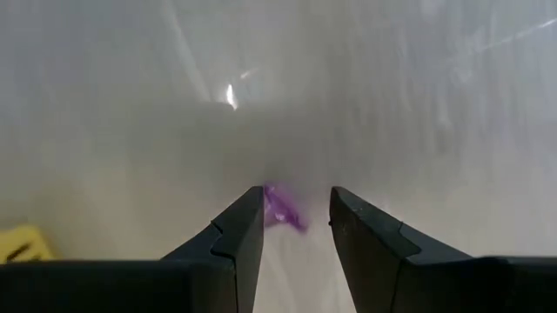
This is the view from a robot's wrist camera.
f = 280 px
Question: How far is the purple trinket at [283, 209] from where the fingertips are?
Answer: 0.5 inches.

